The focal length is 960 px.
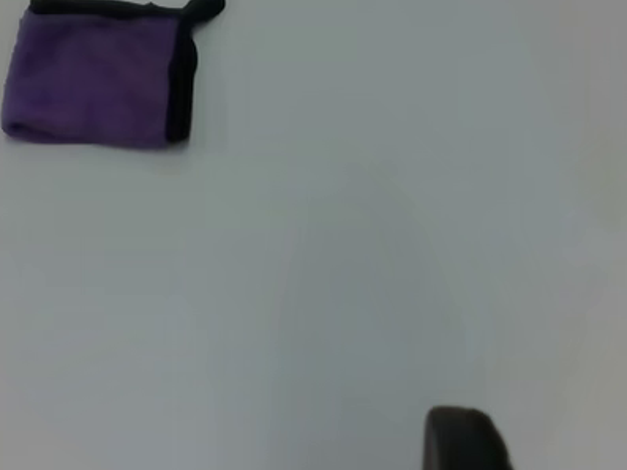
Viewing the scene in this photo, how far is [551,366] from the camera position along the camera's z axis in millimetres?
516

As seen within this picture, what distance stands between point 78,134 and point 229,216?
10.3 centimetres

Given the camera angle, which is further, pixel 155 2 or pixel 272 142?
pixel 155 2

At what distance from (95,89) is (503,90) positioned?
9.87 inches

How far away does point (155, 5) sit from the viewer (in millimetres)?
610

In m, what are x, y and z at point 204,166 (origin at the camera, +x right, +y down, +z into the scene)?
(-0.064, -0.041, 0.563)

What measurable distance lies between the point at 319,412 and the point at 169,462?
0.261 ft

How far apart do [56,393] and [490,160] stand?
0.283 meters

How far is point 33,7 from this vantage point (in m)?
0.594

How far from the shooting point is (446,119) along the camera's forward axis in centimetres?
59.3

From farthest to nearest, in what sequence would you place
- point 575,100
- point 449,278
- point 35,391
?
1. point 575,100
2. point 449,278
3. point 35,391

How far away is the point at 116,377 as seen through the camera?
1.624ft

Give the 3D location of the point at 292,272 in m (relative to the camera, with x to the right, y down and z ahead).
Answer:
(-0.011, 0.021, 0.532)

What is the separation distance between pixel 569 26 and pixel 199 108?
0.247 m

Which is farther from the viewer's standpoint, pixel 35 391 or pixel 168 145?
pixel 168 145

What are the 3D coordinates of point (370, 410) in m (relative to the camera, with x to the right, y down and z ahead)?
(0.029, 0.090, 0.497)

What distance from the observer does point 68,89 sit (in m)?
0.566

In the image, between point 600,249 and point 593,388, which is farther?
point 600,249

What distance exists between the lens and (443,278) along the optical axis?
1.764 feet

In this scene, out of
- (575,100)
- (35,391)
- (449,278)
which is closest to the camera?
(35,391)

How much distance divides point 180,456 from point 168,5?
0.300 meters

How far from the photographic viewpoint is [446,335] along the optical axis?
520mm

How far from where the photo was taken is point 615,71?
0.620 meters
